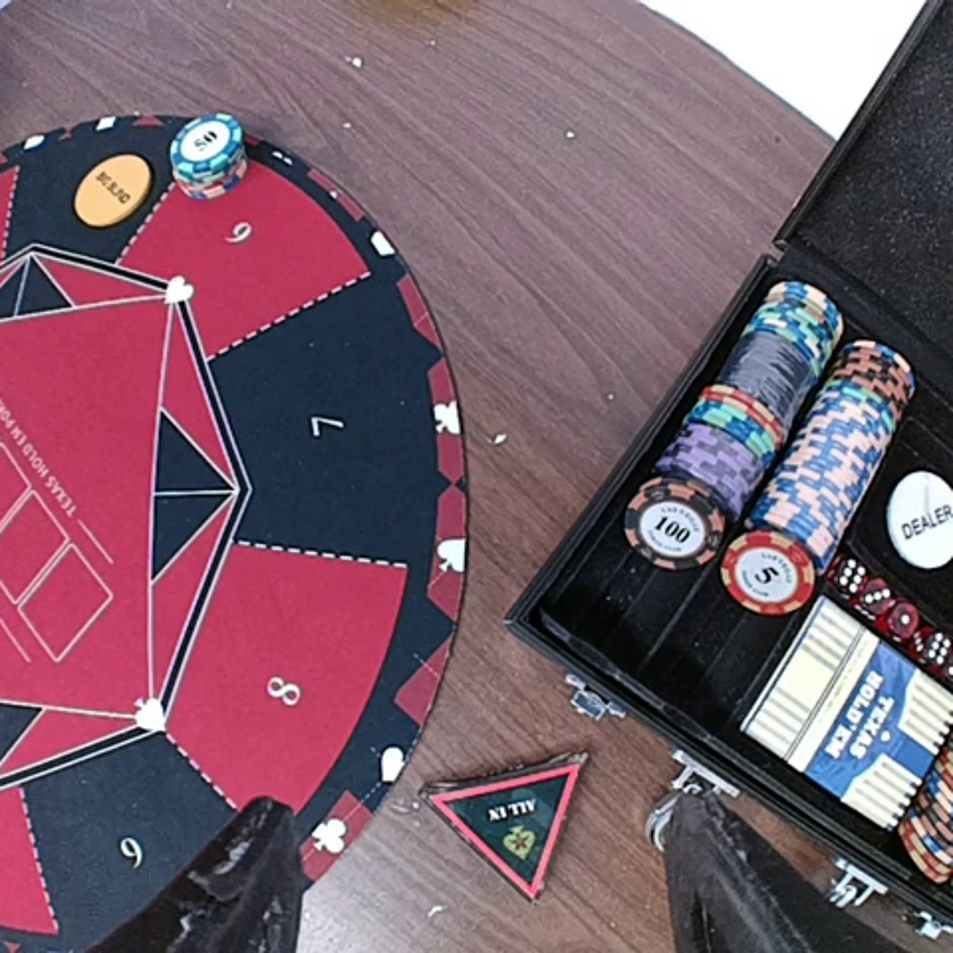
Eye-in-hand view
According to the wrist camera, the black case located at (x=946, y=223) sits relative to the claw's center line at 94 millimetres up.
From the end effector fingertips to the red-black triangle located at (x=509, y=815) it is 173 millimetres.
The side-to-side move that centers the gripper on the black case located at (x=946, y=223) is 200 millimetres to the right.
In the gripper's forward direction, the gap from the tips to the black case located at (x=946, y=223) measures 185 millimetres.
